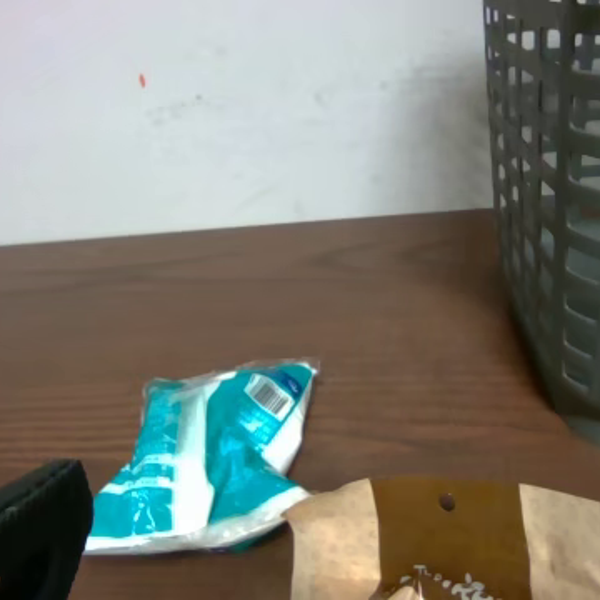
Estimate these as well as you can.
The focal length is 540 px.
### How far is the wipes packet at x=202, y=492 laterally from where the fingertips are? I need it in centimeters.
6.8 cm left.

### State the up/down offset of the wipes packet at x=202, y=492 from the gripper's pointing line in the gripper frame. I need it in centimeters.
12.5 cm down.

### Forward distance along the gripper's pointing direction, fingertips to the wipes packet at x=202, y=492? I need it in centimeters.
Approximately 12.1 cm.

